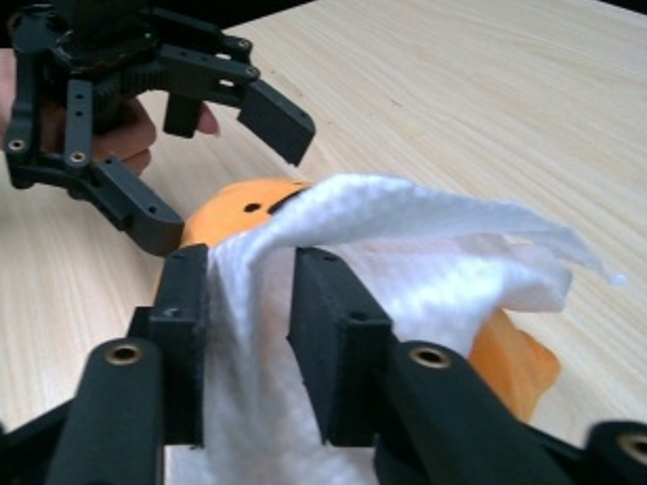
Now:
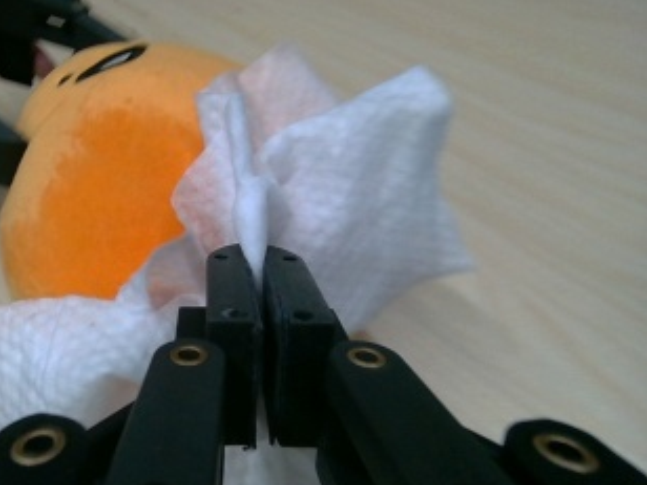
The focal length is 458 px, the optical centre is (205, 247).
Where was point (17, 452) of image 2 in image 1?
on the gripper
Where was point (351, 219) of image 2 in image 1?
hidden
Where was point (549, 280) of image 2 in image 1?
out of view
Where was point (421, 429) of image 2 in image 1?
on the gripper
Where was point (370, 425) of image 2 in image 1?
on the gripper
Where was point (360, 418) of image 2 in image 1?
on the gripper
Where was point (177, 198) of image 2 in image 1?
hidden
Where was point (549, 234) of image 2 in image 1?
out of view
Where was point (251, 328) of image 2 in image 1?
on the gripper
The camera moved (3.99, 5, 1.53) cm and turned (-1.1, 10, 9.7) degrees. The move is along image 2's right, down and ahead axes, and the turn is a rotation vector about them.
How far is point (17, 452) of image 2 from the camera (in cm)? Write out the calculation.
Match in image 1: it moves with the camera, so can't triangulate
Depth by eye ≈ 5.3 cm
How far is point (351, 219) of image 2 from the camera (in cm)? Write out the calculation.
Match in image 1: hidden, so can't triangulate
Depth by eye ≈ 11.5 cm
